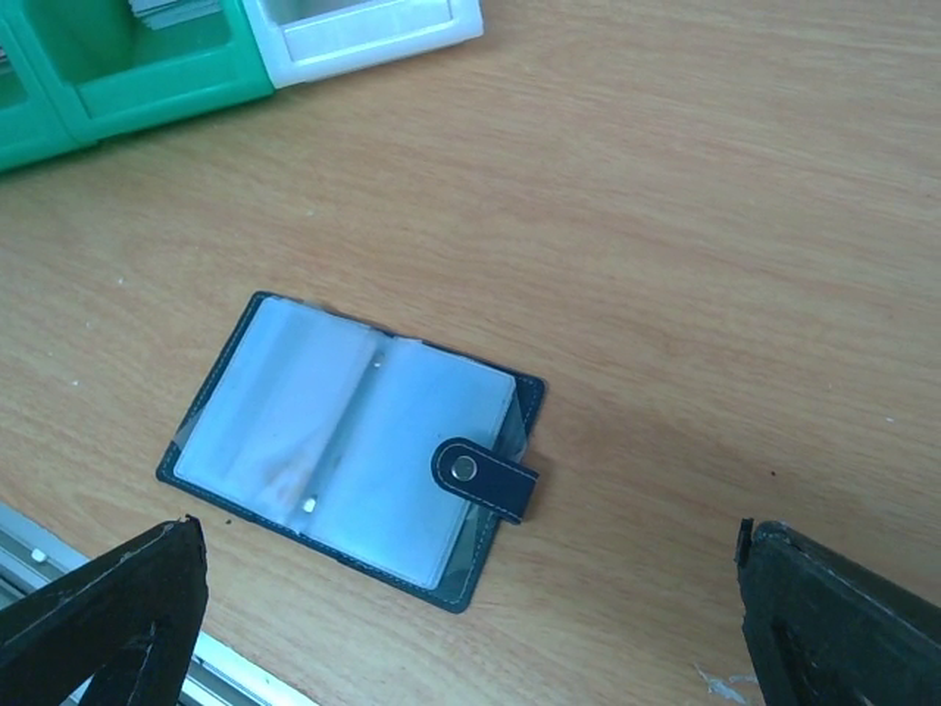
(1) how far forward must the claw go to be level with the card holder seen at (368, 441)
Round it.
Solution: Looks like 14cm.
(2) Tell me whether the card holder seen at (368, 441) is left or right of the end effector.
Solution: Going by the photo, left.
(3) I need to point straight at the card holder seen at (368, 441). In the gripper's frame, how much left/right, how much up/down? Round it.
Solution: It's 4cm to the left and 7cm down in the gripper's frame.
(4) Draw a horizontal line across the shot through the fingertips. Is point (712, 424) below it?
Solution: No.
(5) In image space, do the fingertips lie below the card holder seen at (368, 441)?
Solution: Yes.
